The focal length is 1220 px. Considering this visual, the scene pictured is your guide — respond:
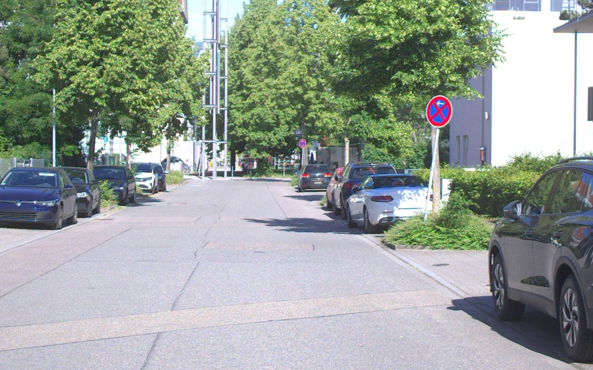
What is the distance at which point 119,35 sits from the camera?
3890cm

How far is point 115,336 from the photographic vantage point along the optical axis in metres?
10.9

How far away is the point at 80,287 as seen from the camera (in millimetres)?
15534

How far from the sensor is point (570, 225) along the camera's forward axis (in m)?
10.5

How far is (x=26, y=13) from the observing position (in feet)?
189

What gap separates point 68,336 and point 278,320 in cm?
228

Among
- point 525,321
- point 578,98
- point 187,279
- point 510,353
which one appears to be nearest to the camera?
point 510,353

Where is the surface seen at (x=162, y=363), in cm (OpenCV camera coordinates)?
(-105, 139, 951)

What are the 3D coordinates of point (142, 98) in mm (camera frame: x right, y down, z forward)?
(-4886, -2729, 38491)

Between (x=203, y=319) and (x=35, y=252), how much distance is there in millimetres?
10311

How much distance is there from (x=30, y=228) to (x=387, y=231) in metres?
8.42

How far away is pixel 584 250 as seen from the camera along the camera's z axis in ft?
32.1

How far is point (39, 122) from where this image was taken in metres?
53.8

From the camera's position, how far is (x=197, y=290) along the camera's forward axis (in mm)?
15190

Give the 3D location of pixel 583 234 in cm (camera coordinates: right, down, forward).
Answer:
(234, 40, 993)

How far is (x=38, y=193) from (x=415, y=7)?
10491 millimetres

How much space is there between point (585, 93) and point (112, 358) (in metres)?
41.0

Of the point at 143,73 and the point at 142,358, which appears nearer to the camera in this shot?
the point at 142,358

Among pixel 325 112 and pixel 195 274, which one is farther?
pixel 325 112

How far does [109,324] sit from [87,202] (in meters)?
20.3

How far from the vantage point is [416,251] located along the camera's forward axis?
22.6 m

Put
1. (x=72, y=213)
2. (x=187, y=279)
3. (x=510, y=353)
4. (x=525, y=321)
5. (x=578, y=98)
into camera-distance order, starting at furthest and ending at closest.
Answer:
(x=578, y=98), (x=72, y=213), (x=187, y=279), (x=525, y=321), (x=510, y=353)
